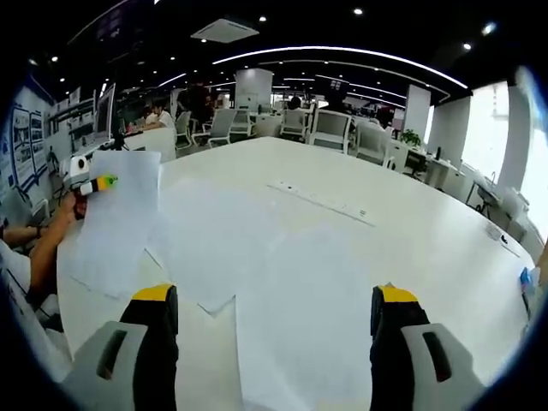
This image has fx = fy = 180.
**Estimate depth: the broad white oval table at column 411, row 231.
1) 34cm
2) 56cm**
1

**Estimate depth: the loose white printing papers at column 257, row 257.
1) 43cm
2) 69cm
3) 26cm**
3

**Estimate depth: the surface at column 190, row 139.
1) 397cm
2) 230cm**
2

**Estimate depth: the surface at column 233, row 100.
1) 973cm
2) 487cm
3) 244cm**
2

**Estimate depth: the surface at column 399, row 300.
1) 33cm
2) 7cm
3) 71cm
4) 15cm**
2

